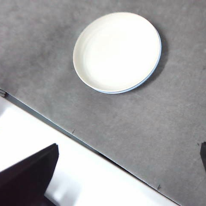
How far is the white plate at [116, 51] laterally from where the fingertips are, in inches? 1.2 inches to the left
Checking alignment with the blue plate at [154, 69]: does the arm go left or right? right
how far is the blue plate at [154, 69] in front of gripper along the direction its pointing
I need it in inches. 11.6 inches
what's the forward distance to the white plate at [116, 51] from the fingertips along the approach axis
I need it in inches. 14.6 inches
